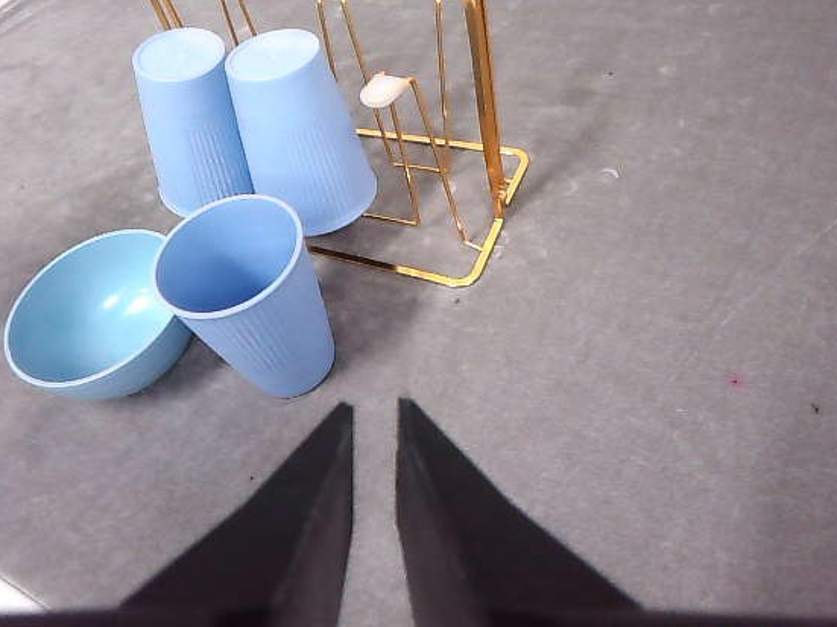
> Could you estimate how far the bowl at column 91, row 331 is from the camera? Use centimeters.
Roughly 46.7 centimeters
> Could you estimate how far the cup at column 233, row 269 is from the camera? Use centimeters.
Roughly 39.0 centimeters
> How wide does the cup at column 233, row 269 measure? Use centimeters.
Roughly 7.1 centimeters
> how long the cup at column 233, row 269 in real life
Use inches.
Roughly 4.6 inches
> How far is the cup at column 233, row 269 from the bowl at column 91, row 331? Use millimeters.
Roughly 142 millimeters
